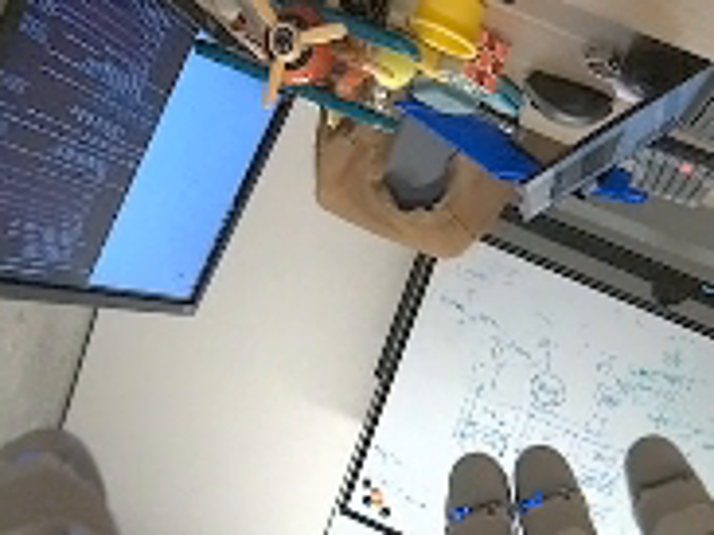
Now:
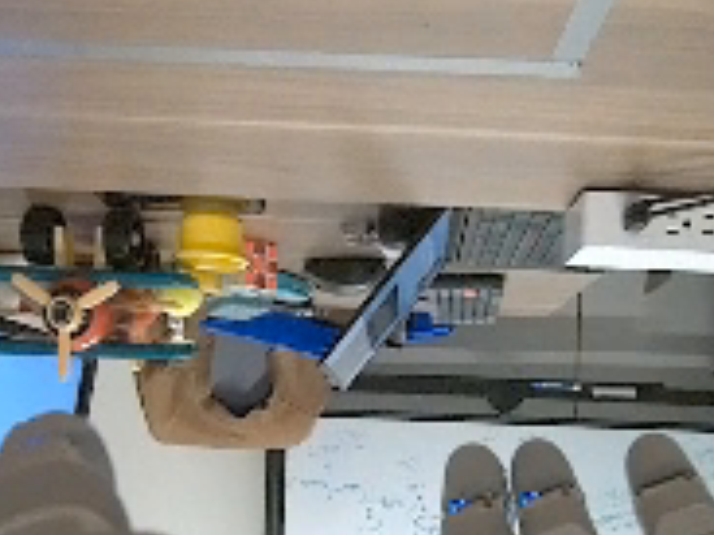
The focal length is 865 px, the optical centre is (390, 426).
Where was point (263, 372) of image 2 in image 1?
[439, 175]
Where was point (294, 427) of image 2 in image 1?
[452, 240]
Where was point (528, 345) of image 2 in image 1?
[712, 245]
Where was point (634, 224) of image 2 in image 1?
out of view
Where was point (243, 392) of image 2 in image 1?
[414, 187]
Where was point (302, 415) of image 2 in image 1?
[463, 232]
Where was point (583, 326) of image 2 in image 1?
out of view
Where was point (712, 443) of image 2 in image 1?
out of view
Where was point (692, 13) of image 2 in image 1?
out of view
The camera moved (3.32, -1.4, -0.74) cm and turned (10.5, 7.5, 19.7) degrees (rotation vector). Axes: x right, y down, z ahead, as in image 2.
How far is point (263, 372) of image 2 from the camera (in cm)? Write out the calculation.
Match in image 1: (439, 175)
Lens distortion: small, but non-square pixels can throw off triangulation
Depth by eye ≈ 218.5 cm
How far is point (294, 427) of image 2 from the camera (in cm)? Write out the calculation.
Match in image 1: (452, 240)
Lens distortion: small, but non-square pixels can throw off triangulation
Depth by eye ≈ 219.1 cm
